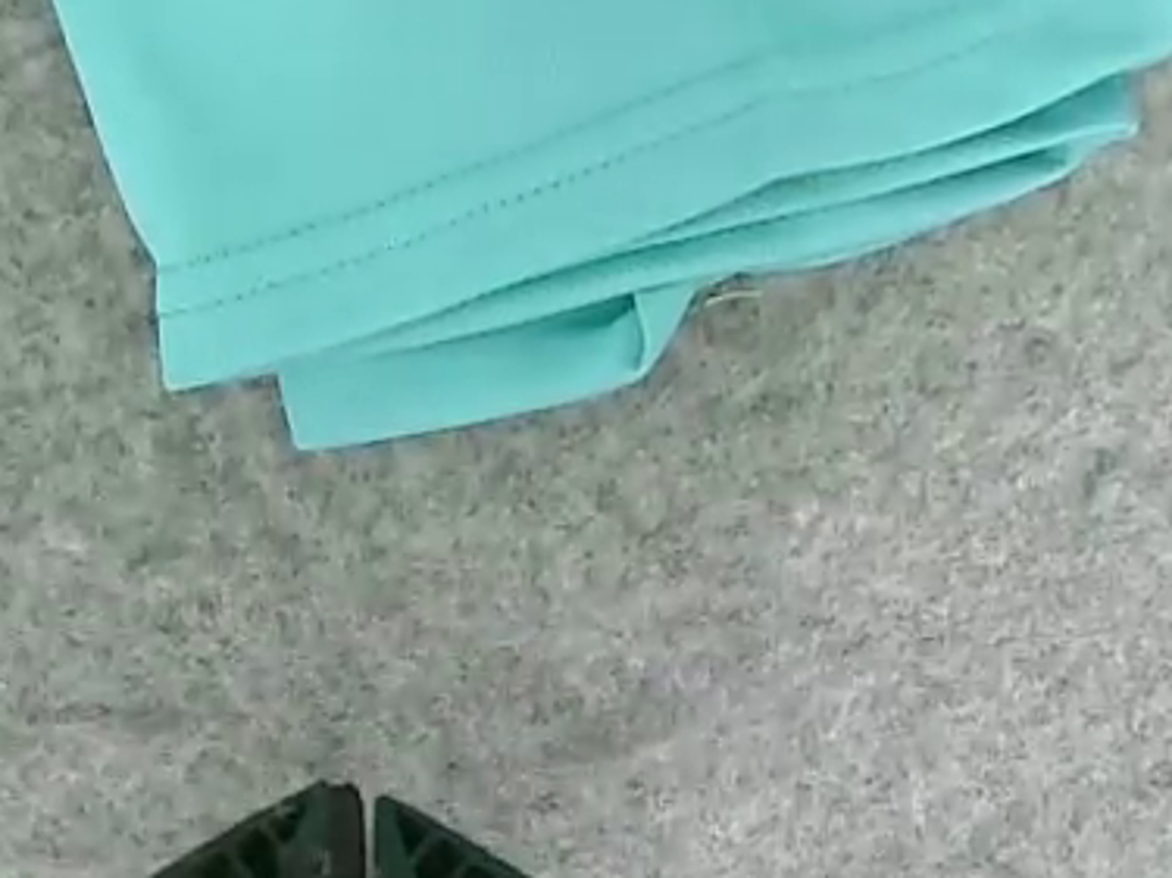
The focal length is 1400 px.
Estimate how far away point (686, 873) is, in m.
0.26
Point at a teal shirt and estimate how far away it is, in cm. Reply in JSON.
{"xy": [620, 101], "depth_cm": 18.9}
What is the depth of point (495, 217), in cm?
19.4
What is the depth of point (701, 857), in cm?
25.5
